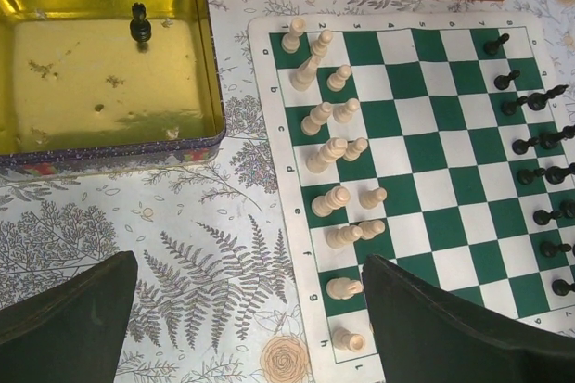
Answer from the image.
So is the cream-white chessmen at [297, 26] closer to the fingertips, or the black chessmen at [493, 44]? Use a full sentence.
Between the black chessmen at [493, 44] and the cream-white chessmen at [297, 26], the end-of-arm tool is nearest to the cream-white chessmen.
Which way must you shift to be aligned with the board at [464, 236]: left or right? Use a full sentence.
Relative to the gripper, the board at [464, 236] is on the right.
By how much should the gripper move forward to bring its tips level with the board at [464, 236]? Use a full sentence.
Depth-wise, along the approach, the board at [464, 236] lies in front of the fingers by 0.138 m.
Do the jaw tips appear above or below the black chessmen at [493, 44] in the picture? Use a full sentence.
The jaw tips appear below the black chessmen at [493, 44] in the picture.
